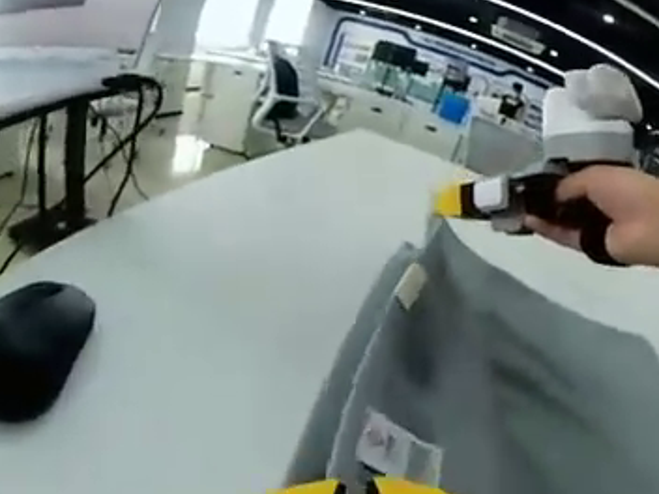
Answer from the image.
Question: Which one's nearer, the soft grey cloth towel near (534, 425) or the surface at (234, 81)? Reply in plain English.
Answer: Between the soft grey cloth towel near (534, 425) and the surface at (234, 81), the one that comes first in depth is the soft grey cloth towel near (534, 425).

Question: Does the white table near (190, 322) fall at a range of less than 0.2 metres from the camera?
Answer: Nope.

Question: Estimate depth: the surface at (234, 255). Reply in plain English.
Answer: The camera is separated from the surface at (234, 255) by 0.323 metres.

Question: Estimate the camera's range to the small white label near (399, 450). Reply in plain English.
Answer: The small white label near (399, 450) lies at roughly 0.180 metres from the camera.

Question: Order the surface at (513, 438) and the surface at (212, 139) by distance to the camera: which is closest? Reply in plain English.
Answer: In the comparison between the surface at (513, 438) and the surface at (212, 139), the closer to the camera is the surface at (513, 438).

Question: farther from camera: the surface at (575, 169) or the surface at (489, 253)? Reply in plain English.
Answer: Of the surface at (575, 169) and the surface at (489, 253), the one farther from the camera is the surface at (489, 253).

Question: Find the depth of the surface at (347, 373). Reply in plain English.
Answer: The distance from the camera to the surface at (347, 373) is 0.229 metres.

